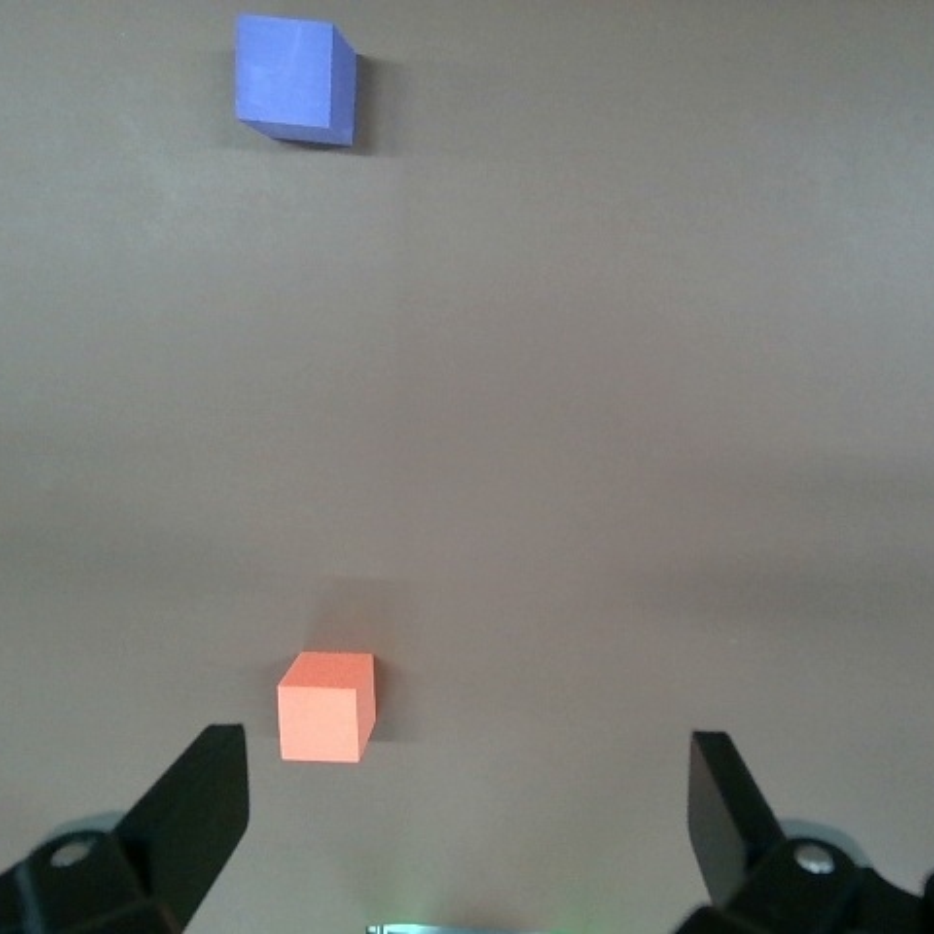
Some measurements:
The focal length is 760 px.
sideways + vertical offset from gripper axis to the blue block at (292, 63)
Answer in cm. You'd move 12.8 cm left and 27.3 cm up.
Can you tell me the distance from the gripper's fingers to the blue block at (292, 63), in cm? Something like 44.7 cm.
